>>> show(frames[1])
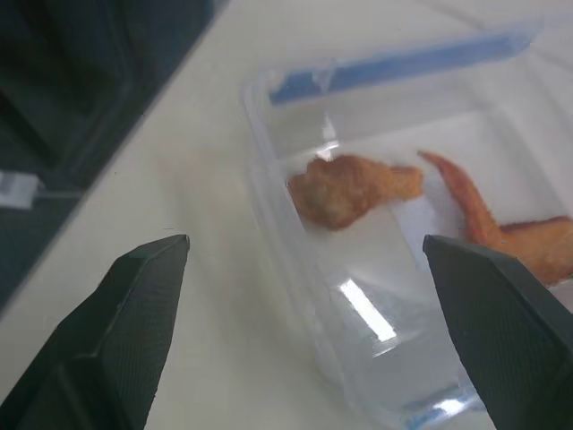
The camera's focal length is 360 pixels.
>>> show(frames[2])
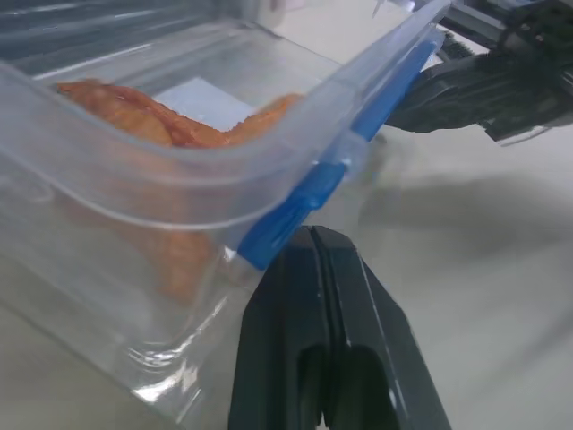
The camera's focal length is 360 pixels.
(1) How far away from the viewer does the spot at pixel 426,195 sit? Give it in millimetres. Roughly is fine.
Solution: 196 millimetres
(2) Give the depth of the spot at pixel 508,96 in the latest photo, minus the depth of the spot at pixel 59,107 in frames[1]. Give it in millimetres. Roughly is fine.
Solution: -701 millimetres
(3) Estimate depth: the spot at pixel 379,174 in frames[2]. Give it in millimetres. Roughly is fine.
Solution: 196 millimetres
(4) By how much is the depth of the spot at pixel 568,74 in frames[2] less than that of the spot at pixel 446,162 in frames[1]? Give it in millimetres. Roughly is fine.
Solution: 49 millimetres
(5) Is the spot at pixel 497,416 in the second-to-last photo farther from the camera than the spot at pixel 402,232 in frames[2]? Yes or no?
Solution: no
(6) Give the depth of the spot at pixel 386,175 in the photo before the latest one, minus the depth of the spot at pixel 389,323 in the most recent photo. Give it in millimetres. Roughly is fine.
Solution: 123 millimetres
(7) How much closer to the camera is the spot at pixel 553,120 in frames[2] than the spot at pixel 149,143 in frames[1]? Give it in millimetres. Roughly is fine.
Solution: 30 millimetres
